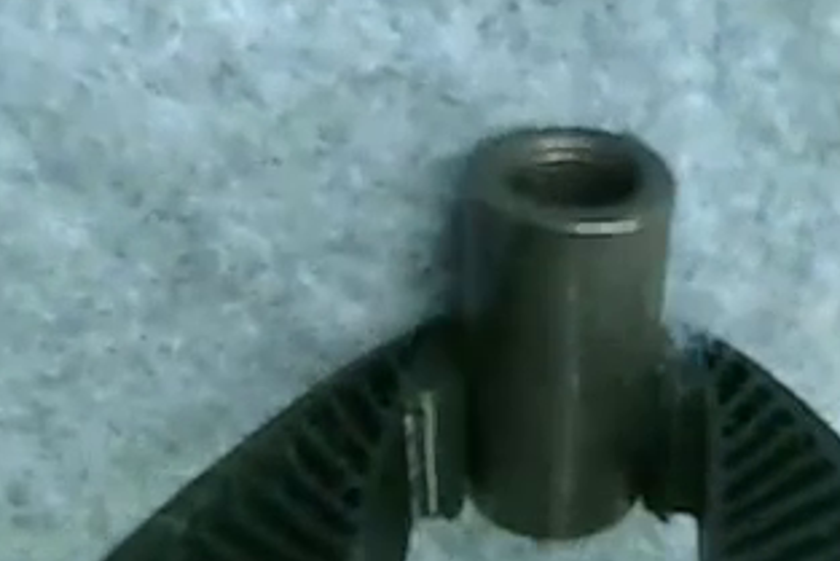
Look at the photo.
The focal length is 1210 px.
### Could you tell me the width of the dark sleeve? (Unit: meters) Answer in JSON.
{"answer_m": 0.019}

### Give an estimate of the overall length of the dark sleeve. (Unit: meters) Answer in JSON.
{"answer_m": 0.038}

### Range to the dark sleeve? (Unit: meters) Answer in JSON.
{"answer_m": 0.098}

